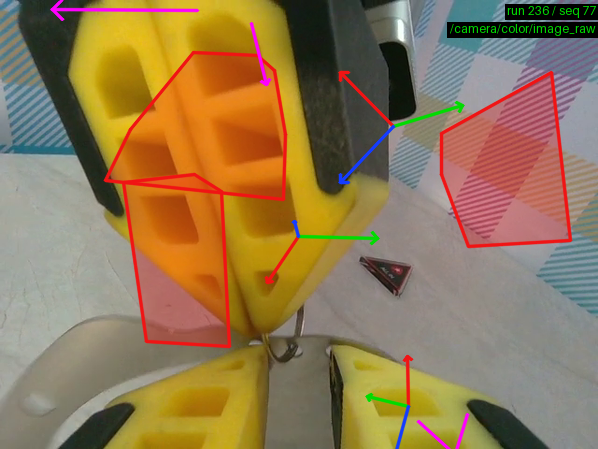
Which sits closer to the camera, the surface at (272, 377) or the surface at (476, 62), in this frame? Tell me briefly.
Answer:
I'd say the surface at (272, 377).
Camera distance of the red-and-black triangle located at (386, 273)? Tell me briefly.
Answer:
I'd estimate 16.9 in.
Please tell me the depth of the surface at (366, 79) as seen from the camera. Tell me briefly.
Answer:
2.3 in, roughly.
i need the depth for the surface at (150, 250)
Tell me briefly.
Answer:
Looks like 2.7 in.
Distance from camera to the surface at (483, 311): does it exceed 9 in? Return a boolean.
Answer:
True
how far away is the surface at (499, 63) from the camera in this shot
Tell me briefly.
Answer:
Depth: 22.4 in.
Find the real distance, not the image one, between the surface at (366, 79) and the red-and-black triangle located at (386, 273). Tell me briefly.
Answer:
Roughly 15.4 in.
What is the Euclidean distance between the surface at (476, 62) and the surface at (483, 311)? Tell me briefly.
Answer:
roughly 16.4 in
